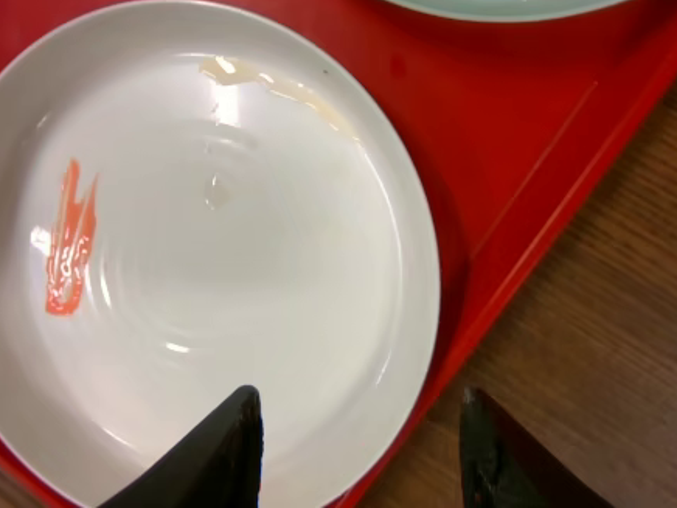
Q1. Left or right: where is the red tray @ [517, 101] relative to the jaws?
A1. Right

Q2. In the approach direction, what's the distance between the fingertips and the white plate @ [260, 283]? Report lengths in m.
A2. 0.085 meters

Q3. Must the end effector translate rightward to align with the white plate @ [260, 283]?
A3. No

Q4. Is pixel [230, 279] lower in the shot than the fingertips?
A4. No

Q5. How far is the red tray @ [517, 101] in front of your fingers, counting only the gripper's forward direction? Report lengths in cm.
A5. 9.6 centimeters

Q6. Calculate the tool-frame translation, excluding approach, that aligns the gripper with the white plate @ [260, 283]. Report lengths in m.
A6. Left by 0.037 meters, down by 0.023 meters

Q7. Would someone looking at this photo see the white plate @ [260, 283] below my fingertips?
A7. No

